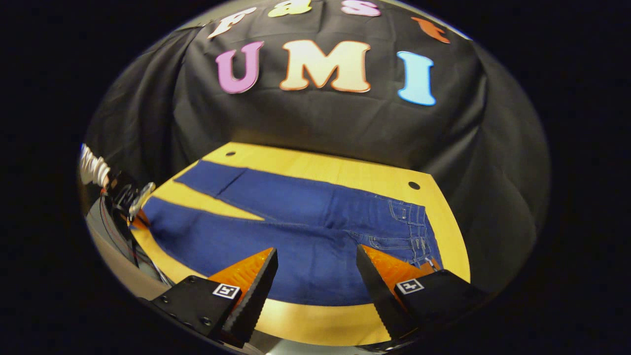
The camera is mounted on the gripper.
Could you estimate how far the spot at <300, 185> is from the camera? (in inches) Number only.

20.1

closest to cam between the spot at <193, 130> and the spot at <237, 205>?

spot at <237, 205>

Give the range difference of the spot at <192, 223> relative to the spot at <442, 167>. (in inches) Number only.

-12.6

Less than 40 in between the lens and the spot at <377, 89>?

Yes.

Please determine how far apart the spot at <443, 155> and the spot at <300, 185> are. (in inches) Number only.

28.4

